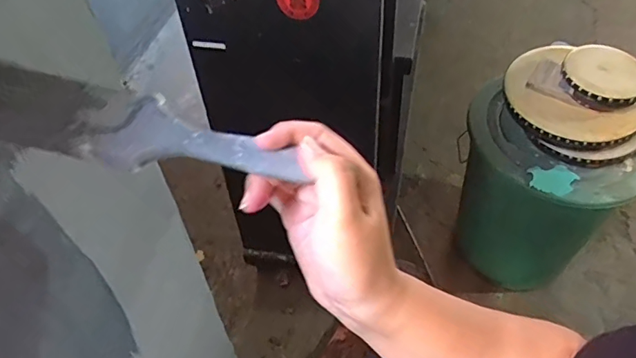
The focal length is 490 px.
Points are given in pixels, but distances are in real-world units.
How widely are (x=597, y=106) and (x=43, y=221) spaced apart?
3.645ft

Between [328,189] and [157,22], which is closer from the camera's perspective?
[328,189]

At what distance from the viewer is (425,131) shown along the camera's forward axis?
1.92 meters

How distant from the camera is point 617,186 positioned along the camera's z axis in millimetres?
1134

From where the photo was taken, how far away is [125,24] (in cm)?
232.1

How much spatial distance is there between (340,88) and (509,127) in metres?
0.52

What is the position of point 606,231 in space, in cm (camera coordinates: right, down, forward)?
(105.6, 19.0, 170.3)

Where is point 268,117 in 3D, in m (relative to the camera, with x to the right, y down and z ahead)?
(-0.110, -0.143, 1.138)

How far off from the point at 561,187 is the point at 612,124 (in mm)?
184

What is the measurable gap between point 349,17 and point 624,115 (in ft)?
2.22

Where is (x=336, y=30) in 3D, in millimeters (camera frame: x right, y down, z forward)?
(39, -292, 945)

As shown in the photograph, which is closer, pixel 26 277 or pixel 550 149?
pixel 26 277

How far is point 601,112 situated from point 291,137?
103.1 cm

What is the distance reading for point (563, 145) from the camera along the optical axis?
1.11 meters

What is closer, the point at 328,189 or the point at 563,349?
the point at 328,189

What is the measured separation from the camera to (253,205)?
31.8cm

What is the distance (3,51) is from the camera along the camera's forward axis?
314 millimetres

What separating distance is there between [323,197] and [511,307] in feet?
5.01

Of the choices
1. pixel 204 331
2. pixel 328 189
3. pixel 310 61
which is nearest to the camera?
pixel 328 189

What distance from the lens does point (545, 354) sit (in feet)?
1.21

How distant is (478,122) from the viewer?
1206 millimetres

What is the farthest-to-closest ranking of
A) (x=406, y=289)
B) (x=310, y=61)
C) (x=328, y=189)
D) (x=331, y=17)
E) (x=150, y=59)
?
(x=150, y=59), (x=310, y=61), (x=331, y=17), (x=406, y=289), (x=328, y=189)

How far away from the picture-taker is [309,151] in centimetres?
30.6
